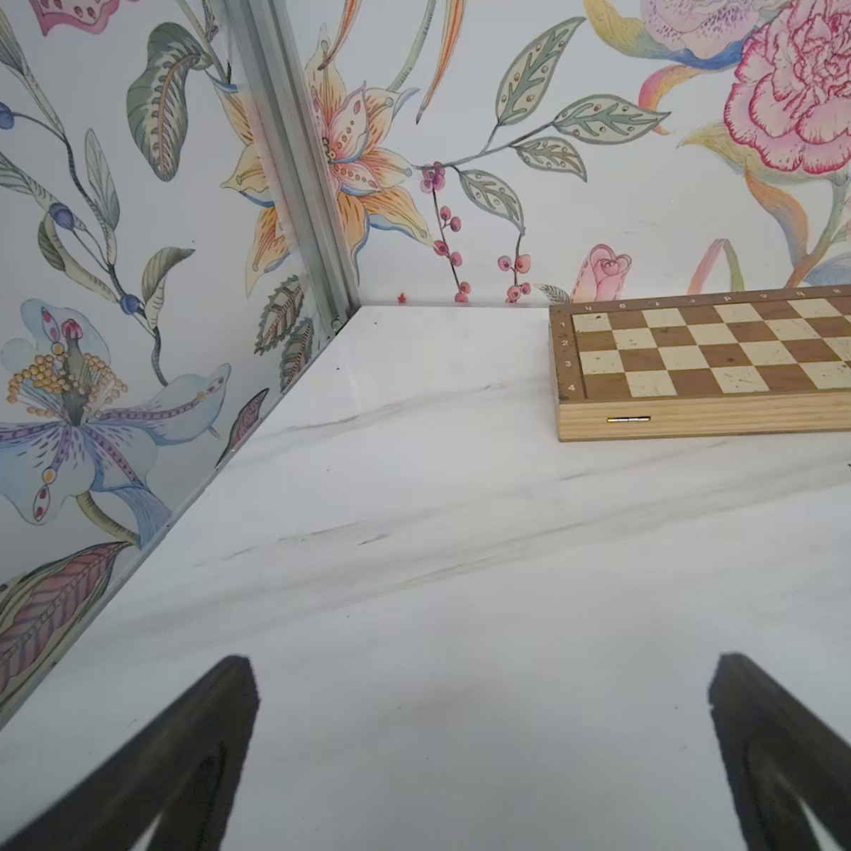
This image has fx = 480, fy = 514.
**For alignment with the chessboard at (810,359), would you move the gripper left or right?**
Right.

